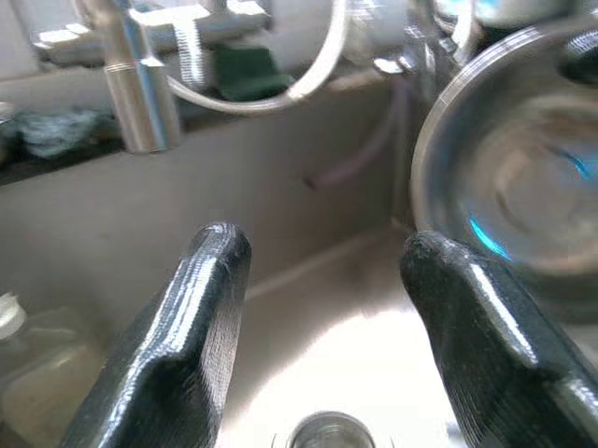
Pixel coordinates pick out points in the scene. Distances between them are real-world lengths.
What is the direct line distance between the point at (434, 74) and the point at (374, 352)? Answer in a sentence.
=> They're about 27.7 centimetres apart.
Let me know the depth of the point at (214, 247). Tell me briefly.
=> About 8.0 centimetres from the camera.
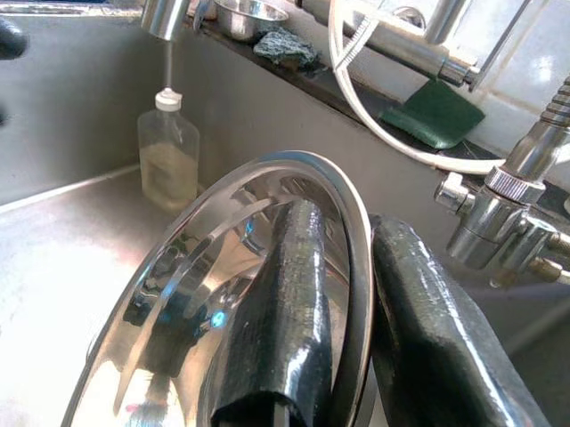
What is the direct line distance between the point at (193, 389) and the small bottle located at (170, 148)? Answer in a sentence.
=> They're about 34.4 centimetres apart.
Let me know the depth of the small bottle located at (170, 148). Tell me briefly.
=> About 45.1 centimetres from the camera.
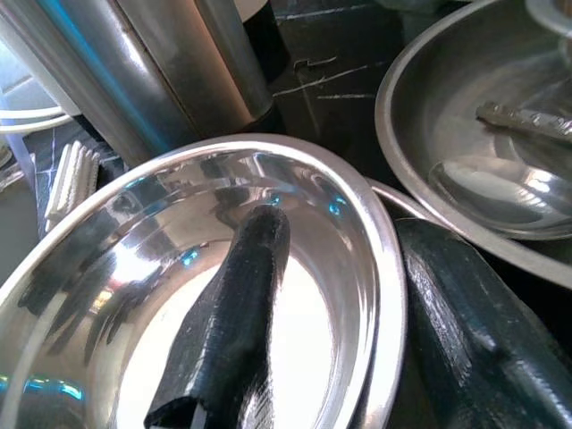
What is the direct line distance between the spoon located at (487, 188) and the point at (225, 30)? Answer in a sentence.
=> They're about 15.8 centimetres apart.
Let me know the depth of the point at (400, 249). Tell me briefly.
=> About 8.3 centimetres from the camera.
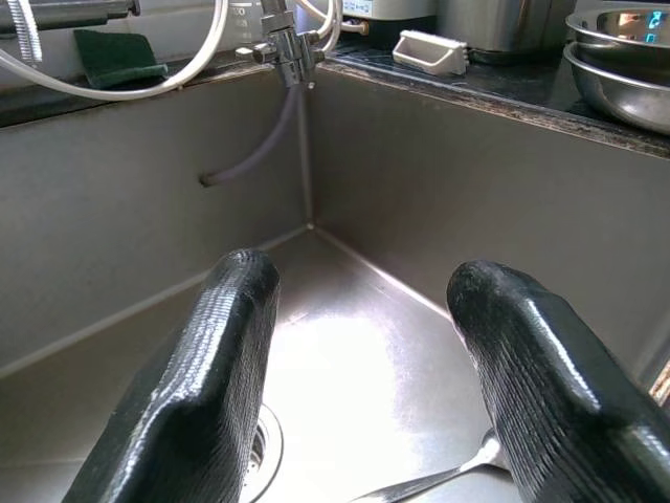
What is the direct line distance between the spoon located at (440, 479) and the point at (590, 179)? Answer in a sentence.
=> They're about 25.5 centimetres apart.
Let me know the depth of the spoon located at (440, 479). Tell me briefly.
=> About 33.4 centimetres from the camera.
